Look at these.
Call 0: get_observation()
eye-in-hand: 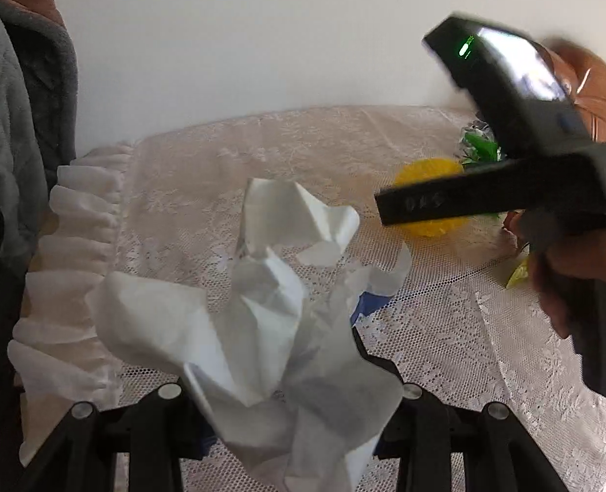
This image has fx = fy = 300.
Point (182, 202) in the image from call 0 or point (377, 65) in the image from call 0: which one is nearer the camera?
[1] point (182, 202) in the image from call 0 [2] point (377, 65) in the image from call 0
1
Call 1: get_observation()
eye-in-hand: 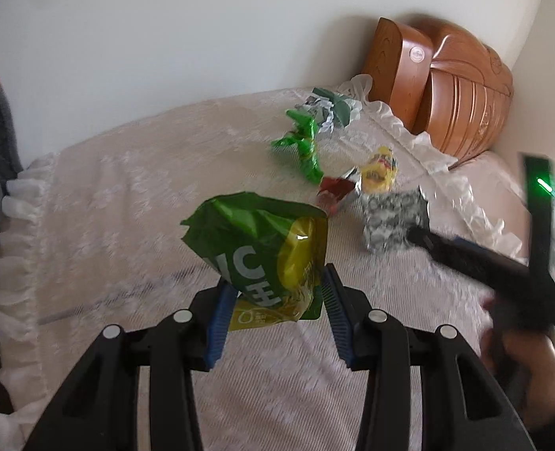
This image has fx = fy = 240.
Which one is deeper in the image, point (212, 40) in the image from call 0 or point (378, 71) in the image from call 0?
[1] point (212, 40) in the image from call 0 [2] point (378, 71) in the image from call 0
2
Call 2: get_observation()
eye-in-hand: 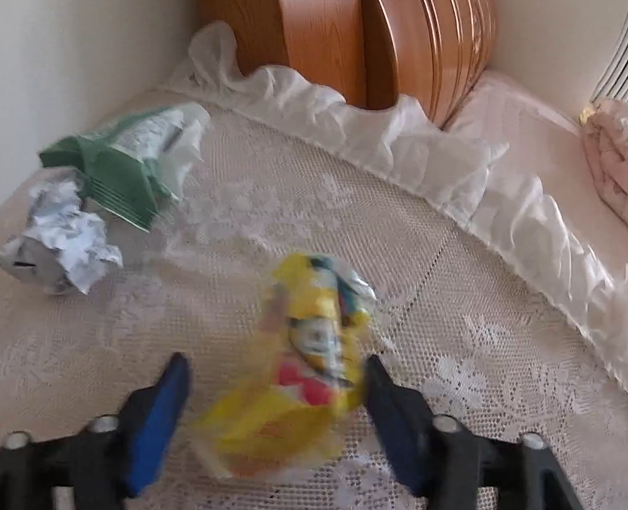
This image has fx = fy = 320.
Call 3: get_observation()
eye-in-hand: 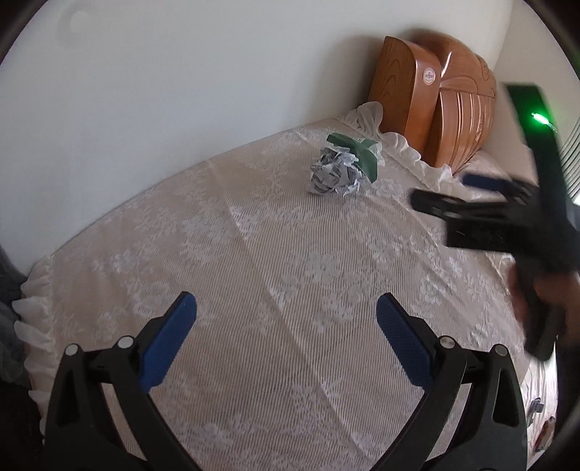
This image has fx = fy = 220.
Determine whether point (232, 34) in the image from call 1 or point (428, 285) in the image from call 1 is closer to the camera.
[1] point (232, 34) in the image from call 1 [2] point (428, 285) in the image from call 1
2
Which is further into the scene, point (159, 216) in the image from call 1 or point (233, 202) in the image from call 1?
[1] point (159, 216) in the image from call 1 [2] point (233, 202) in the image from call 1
1
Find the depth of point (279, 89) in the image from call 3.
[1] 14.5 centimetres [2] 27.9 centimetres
2
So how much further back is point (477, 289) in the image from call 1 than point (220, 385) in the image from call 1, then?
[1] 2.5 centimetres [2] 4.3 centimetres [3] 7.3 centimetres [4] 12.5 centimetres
3
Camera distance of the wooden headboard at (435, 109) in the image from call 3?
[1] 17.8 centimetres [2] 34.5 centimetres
2
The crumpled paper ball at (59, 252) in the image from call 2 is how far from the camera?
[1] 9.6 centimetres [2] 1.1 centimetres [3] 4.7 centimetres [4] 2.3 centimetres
1
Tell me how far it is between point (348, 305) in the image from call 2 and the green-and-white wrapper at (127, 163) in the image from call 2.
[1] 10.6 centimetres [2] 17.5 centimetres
1
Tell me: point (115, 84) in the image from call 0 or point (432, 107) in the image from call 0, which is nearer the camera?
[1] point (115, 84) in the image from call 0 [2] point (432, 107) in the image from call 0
1
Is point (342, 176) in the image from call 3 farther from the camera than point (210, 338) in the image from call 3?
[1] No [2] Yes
2
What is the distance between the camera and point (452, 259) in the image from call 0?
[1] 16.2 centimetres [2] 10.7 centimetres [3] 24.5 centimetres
3
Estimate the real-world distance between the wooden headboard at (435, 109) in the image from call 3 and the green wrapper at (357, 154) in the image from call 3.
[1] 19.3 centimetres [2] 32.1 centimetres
2
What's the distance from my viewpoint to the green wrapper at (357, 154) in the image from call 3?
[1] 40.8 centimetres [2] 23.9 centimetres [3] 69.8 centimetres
2
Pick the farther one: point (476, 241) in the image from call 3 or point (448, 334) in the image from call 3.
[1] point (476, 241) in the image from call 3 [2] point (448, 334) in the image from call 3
2
